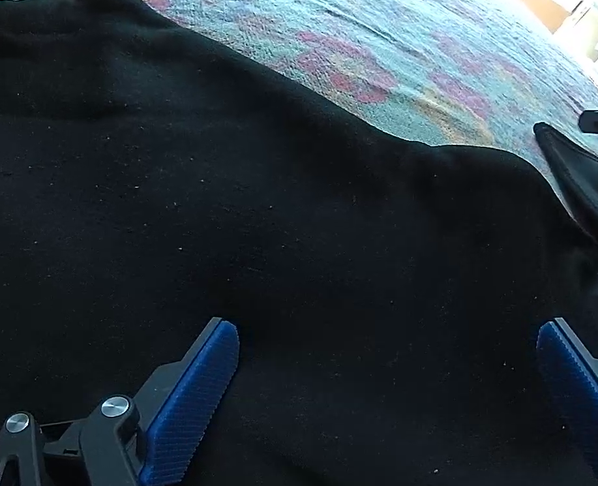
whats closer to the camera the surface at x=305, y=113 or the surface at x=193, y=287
The surface at x=193, y=287 is closer.
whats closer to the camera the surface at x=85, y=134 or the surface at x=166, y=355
The surface at x=166, y=355 is closer.
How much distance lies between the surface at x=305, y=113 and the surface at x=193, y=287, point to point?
Roughly 0.095 m in a straight line.
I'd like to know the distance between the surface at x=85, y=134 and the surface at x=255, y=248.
Close to 0.076 m.
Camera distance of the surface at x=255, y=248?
About 0.134 m.
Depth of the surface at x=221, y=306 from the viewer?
Approximately 0.120 m.
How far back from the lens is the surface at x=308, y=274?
It's roughly 0.136 m from the lens.
